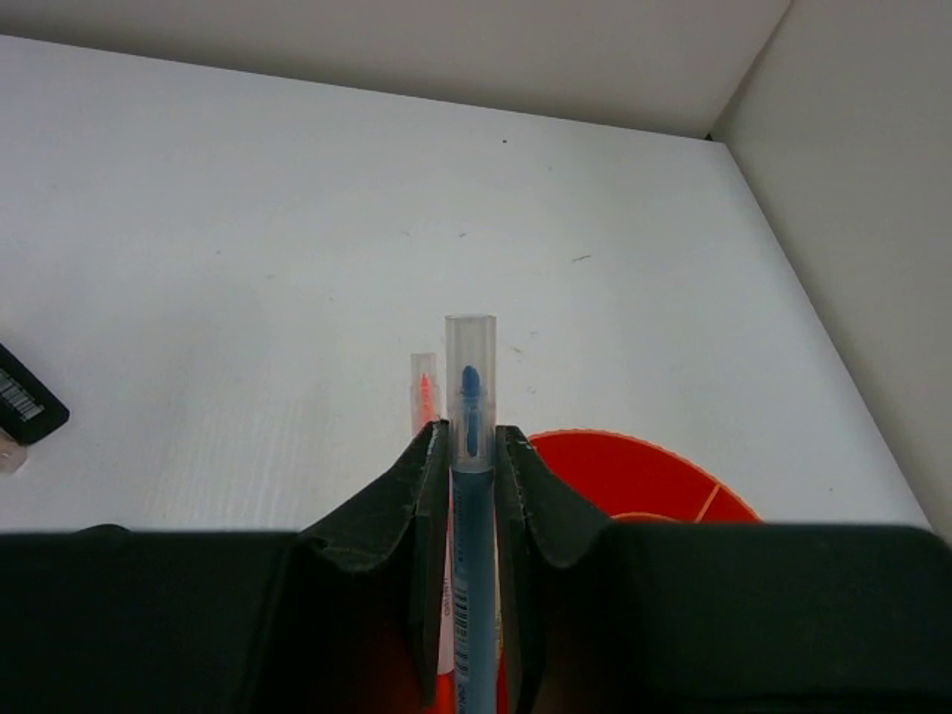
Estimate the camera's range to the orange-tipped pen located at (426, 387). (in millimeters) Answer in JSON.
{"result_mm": 331}
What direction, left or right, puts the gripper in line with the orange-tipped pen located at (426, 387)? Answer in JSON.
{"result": "left"}
